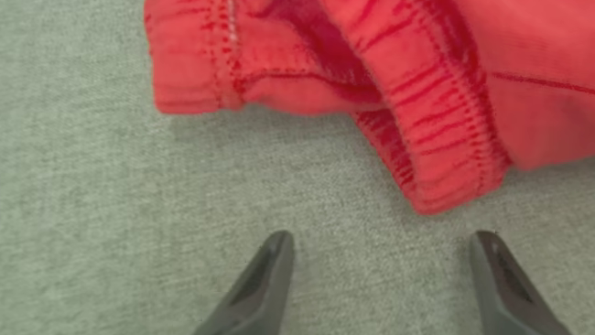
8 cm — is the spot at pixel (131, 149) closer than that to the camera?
no
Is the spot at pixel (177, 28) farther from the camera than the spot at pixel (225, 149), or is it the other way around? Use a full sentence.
In terms of distance to the camera, between the spot at pixel (177, 28) and the spot at pixel (225, 149) the larger belongs to the spot at pixel (225, 149).
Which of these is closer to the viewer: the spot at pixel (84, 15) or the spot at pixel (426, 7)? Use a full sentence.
Comparing the spot at pixel (84, 15) and the spot at pixel (426, 7), the smaller distance from the camera belongs to the spot at pixel (426, 7).
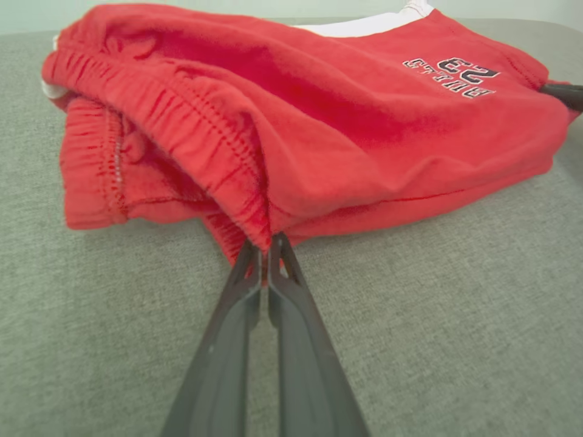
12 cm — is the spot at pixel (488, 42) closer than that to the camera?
no
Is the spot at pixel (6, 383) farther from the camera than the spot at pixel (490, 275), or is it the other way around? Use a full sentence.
In terms of distance to the camera, between the spot at pixel (6, 383) and the spot at pixel (490, 275) the larger belongs to the spot at pixel (490, 275).
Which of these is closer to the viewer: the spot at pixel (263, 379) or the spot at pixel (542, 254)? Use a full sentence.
Comparing the spot at pixel (263, 379) and the spot at pixel (542, 254), the smaller distance from the camera belongs to the spot at pixel (263, 379).
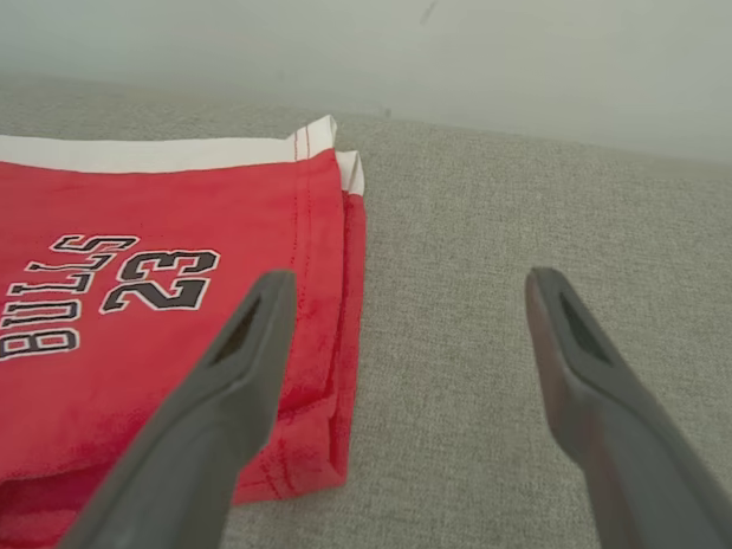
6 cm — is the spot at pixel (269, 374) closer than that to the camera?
no
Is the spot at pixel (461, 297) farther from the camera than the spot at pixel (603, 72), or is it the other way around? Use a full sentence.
In terms of distance to the camera, between the spot at pixel (461, 297) and the spot at pixel (603, 72) the larger belongs to the spot at pixel (603, 72).
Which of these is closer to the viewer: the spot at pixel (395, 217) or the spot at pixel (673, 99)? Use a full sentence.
Comparing the spot at pixel (395, 217) and the spot at pixel (673, 99), the smaller distance from the camera belongs to the spot at pixel (395, 217).
